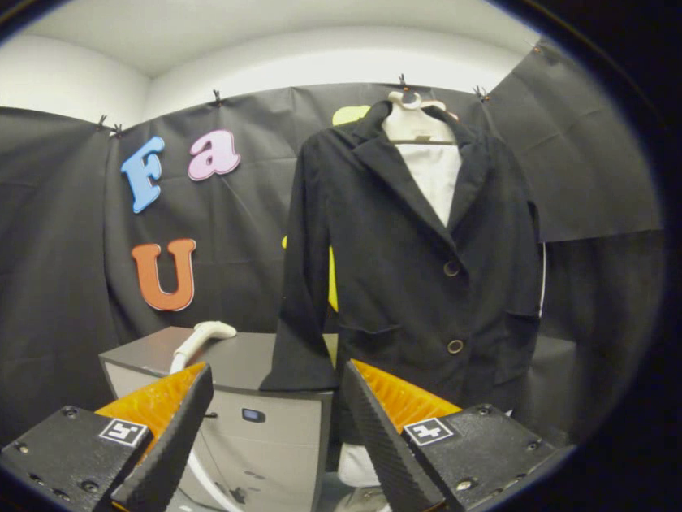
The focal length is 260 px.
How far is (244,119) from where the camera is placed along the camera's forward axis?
0.79 m

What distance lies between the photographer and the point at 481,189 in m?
0.35

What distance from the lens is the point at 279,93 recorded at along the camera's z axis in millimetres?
793

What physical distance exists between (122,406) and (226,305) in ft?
2.61

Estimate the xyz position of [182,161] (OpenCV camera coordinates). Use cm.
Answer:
(-56.1, -41.5, 77.5)

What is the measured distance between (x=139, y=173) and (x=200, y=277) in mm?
566

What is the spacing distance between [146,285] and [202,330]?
1.562 ft

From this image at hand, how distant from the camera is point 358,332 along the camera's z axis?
33.2 cm

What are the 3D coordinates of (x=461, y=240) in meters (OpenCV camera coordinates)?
(0.175, -0.025, 0.347)

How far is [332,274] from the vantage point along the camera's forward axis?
398 millimetres

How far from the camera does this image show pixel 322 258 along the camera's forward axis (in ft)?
1.28

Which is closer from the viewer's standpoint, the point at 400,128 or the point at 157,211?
the point at 400,128

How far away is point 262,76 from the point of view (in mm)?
867

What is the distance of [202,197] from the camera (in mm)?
780

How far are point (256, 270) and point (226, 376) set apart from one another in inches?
18.69

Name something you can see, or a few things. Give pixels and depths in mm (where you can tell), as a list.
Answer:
- white dress form [435,175]: 372 mm
- grey cabinet [250,423]: 340 mm
- pale hanger [416,122]
- dark jacket [420,268]: 338 mm
- white hose [242,509]

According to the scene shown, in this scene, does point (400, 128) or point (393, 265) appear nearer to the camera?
point (393, 265)

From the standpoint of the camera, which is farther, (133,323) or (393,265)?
(133,323)
